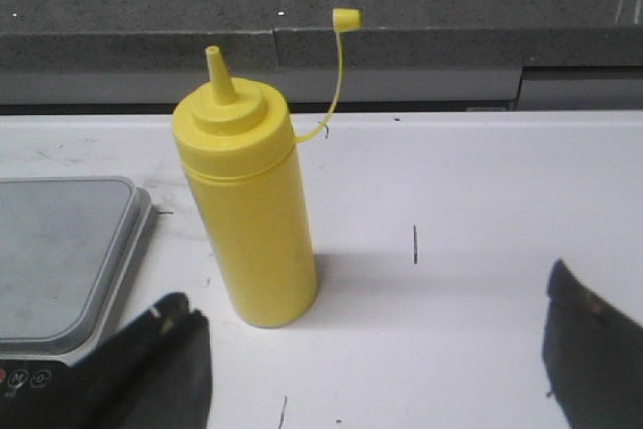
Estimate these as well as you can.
From the TCP, which is closer: the scale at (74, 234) or the bottle?
The bottle

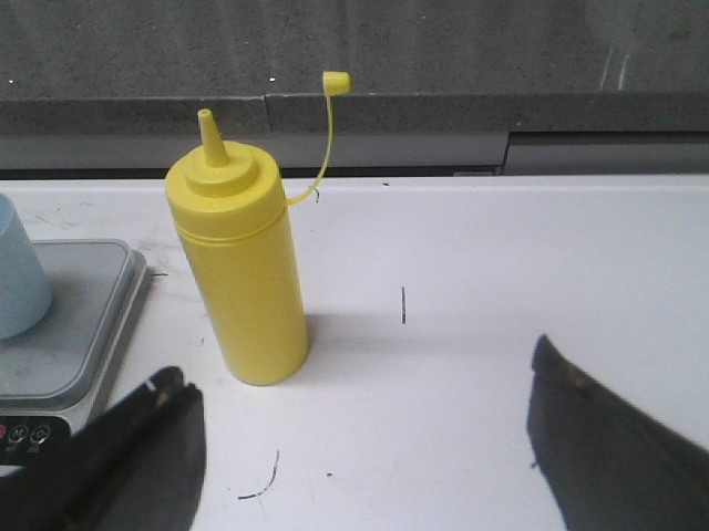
From the TCP, which is closer: the bottle at (227, 201) or the cup?
The bottle

